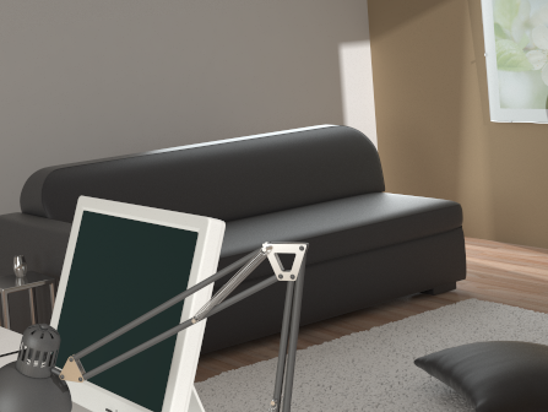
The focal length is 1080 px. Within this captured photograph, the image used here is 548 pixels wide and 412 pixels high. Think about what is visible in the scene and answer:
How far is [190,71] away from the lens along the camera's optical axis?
21.3ft

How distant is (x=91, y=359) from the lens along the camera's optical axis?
80.5 inches

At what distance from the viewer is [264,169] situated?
5.66m

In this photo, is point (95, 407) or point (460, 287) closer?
point (95, 407)

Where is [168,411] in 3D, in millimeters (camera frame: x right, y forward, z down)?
(-176, 1824, 337)

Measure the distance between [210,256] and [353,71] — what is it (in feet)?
18.4

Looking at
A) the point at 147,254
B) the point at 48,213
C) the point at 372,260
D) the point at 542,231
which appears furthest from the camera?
the point at 542,231

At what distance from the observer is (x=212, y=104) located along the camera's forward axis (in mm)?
6624

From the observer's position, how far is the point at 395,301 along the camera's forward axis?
562 cm

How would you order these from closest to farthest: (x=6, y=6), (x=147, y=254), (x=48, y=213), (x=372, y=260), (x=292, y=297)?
(x=292, y=297)
(x=147, y=254)
(x=48, y=213)
(x=372, y=260)
(x=6, y=6)

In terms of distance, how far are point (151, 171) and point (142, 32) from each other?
1.30 m

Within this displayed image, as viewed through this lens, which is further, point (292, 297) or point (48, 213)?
point (48, 213)

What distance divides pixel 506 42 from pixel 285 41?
54.6 inches

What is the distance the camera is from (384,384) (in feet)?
14.1

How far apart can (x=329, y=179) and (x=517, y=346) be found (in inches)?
79.0

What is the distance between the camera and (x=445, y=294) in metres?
5.68

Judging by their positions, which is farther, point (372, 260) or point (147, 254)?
point (372, 260)

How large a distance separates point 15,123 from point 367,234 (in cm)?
202

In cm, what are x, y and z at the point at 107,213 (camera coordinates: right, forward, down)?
(-33, 210, 2)

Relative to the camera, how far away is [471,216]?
22.9ft

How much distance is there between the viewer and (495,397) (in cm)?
371

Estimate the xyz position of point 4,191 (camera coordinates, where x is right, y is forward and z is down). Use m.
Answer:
(-1.47, 5.80, -0.07)

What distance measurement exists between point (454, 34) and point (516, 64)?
526mm
